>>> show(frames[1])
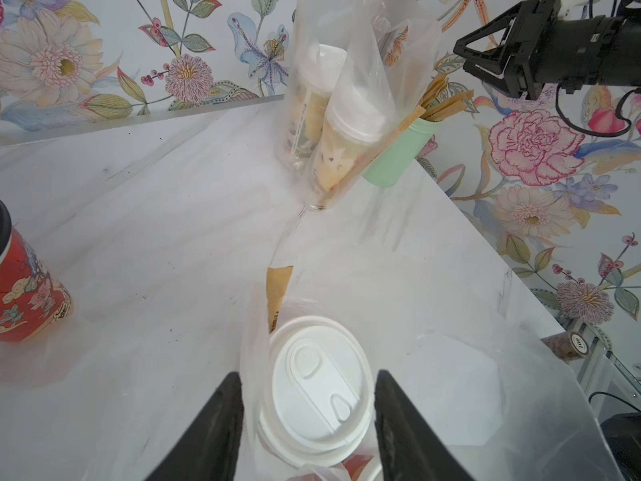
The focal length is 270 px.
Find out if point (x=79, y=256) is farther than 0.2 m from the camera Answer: yes
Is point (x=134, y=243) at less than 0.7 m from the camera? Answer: yes
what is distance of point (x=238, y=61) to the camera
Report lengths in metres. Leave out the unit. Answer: 0.523
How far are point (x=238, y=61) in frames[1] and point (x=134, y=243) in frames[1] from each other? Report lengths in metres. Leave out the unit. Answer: 0.387
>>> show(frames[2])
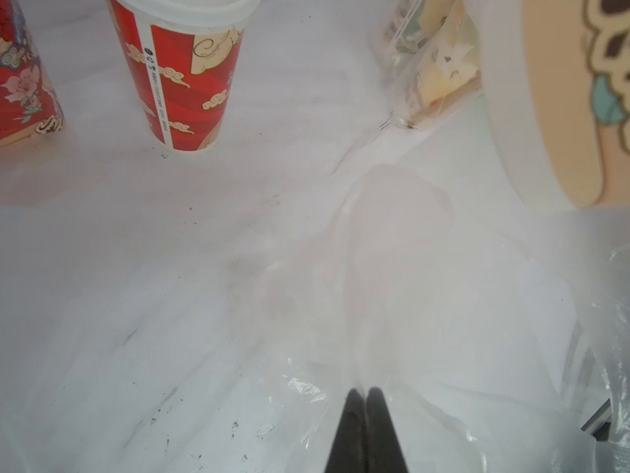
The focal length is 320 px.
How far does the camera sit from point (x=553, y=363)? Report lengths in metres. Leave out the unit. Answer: 0.377
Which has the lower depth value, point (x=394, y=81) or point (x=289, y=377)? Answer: point (x=289, y=377)
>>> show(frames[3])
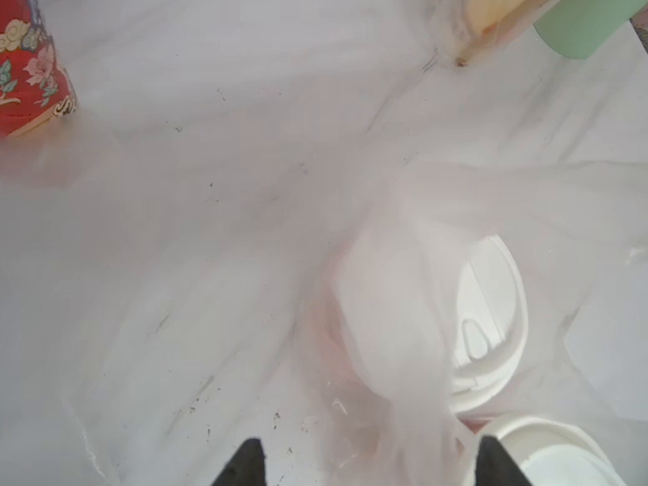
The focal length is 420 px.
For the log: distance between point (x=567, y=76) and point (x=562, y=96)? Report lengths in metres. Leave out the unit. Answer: 0.031
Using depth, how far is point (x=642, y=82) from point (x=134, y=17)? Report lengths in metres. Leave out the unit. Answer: 0.595
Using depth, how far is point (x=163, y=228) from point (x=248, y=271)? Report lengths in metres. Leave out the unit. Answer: 0.071
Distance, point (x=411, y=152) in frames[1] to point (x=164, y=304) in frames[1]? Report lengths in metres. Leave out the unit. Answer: 0.458
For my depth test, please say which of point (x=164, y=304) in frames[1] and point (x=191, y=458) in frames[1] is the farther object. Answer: point (x=164, y=304) in frames[1]
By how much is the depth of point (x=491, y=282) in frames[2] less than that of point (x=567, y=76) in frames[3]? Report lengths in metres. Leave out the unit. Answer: 0.080
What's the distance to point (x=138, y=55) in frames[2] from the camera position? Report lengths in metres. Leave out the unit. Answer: 0.213
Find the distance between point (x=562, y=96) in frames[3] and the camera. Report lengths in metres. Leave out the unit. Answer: 0.461
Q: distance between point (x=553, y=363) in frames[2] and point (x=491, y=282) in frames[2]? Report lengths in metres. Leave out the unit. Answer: 0.126
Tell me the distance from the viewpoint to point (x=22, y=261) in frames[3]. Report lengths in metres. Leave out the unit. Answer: 0.314
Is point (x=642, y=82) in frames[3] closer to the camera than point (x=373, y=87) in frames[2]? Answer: no
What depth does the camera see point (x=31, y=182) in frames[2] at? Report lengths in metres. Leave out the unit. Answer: 0.284
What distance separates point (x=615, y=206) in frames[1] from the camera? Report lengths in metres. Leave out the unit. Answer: 0.485
